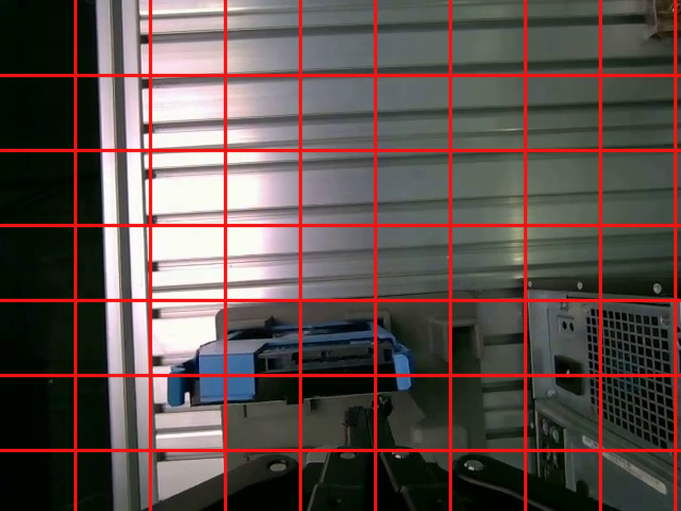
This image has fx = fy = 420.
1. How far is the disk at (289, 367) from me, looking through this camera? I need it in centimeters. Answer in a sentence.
It's roughly 20.2 centimetres from the lens.
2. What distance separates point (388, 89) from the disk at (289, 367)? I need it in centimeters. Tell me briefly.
About 26.6 centimetres, straight-line.
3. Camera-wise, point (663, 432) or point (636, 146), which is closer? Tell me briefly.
Point (663, 432), I think.
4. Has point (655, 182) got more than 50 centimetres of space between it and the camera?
no
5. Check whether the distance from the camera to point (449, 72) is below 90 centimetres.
yes
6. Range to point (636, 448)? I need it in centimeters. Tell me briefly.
Looks like 24.3 centimetres.
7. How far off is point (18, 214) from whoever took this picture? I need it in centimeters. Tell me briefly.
Estimated at 113.8 centimetres.
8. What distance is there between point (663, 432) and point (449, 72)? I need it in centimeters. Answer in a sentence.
My estimate is 30.4 centimetres.
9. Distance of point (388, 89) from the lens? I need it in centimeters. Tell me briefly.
About 36.5 centimetres.
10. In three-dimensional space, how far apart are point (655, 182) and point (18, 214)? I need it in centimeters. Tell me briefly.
Around 139.4 centimetres.
